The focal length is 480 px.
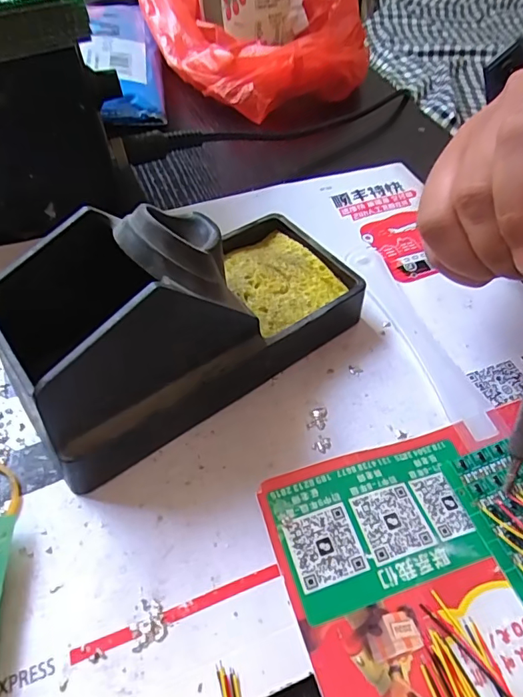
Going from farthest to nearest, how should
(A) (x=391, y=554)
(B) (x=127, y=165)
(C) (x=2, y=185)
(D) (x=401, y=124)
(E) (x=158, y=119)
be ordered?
(D) (x=401, y=124), (E) (x=158, y=119), (B) (x=127, y=165), (C) (x=2, y=185), (A) (x=391, y=554)

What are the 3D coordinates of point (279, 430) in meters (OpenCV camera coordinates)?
(0.008, 0.034, 0.204)

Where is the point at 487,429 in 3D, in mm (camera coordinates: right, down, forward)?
(94, 34, 202)

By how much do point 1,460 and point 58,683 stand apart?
3.22 inches

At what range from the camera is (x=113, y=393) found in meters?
0.17

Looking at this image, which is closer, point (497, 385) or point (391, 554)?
point (391, 554)

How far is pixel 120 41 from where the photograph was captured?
0.38 meters

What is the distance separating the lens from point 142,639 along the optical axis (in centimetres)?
15.5

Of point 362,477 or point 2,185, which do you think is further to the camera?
point 2,185

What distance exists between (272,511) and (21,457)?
10.2 centimetres

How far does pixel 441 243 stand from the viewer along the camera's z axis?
179mm

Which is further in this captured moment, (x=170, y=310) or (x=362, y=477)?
(x=362, y=477)

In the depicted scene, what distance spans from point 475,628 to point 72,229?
19.0 centimetres

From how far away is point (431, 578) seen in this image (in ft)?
0.54

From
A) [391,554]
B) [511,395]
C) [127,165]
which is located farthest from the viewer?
[127,165]

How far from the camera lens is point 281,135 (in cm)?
31.8

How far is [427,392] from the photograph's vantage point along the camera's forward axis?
216 mm

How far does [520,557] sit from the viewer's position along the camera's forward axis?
169 millimetres

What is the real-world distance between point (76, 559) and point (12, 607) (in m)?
0.02

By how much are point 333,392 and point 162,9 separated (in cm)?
37.3

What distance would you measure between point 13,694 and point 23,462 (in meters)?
0.08

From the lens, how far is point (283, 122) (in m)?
0.37

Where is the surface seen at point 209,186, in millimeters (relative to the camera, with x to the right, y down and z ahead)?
(-35, -107, 319)
